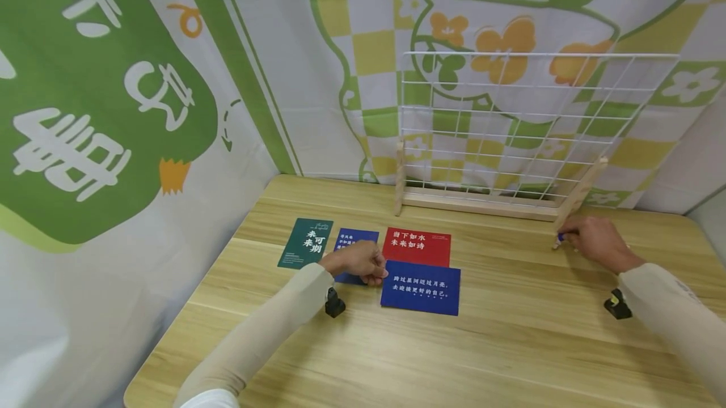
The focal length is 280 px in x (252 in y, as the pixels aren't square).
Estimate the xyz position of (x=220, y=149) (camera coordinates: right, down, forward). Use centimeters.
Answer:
(-33.3, -13.2, 61.2)

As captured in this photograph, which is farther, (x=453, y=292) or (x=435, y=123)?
(x=435, y=123)

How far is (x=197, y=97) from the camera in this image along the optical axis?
1.791 feet

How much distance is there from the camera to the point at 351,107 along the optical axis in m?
0.56

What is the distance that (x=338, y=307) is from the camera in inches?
18.11

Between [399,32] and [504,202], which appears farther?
[504,202]

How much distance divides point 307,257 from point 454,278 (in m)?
0.31

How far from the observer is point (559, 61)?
0.40m

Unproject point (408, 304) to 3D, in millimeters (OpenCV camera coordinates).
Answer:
(67, 210, 516)

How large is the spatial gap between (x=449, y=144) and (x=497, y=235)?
245 mm

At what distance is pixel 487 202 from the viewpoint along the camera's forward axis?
643 mm

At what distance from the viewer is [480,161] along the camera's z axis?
59.8 cm

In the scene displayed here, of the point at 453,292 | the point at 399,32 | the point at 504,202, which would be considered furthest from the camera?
the point at 504,202

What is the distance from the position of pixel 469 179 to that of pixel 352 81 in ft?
1.17

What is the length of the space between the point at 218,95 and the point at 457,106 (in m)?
0.50

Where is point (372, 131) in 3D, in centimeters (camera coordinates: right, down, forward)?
(0.2, -17.1, 59.6)

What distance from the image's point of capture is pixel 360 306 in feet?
1.74

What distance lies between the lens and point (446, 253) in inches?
23.24

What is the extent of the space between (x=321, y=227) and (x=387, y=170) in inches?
8.89

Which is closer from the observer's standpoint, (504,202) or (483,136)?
(483,136)

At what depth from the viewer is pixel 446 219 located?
0.65 meters

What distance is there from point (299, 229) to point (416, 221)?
0.915 ft

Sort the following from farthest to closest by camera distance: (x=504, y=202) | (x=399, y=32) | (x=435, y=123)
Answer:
(x=504, y=202), (x=435, y=123), (x=399, y=32)
